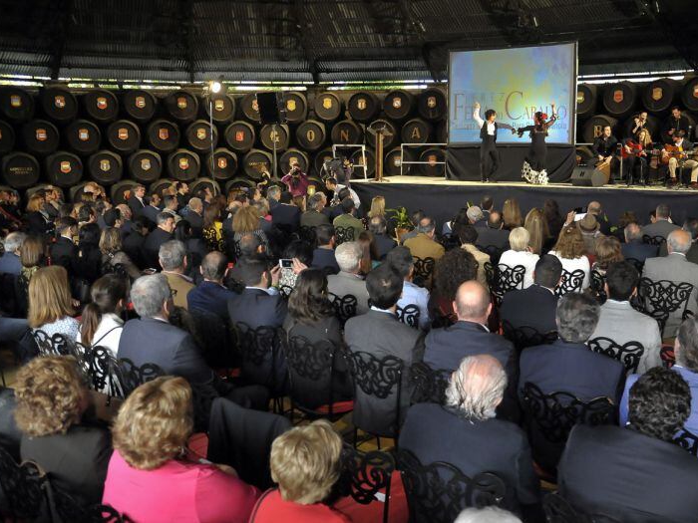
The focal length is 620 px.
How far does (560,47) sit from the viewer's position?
12.6m

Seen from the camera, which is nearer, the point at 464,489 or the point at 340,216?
the point at 464,489

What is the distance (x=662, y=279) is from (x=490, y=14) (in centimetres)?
1174

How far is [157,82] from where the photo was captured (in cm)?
1610

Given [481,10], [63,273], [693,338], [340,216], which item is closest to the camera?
[693,338]

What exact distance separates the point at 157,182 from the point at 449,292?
1191 centimetres

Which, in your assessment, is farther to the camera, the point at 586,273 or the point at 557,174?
the point at 557,174

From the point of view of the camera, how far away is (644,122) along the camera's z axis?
42.1ft

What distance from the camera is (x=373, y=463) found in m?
2.29

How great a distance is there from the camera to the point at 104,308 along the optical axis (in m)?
3.80

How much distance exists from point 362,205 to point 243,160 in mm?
4024

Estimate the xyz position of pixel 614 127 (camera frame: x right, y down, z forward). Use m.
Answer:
(6.26, -3.17, 14.57)

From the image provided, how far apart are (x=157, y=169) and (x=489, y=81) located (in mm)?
8079

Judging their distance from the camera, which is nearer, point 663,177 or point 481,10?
point 663,177

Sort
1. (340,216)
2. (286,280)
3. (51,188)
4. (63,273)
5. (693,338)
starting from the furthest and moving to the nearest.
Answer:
(51,188), (340,216), (286,280), (63,273), (693,338)

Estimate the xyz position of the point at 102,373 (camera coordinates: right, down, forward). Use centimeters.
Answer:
(-140, 63, 353)

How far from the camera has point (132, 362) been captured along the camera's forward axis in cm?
317

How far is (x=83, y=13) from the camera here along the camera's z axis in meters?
14.7

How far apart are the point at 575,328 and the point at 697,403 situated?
0.64m

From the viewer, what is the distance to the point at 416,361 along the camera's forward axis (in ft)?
11.2

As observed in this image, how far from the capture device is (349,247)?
15.2ft

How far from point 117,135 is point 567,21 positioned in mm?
10990

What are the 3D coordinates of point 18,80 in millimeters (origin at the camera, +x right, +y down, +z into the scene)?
(-7660, -4206, 14438)
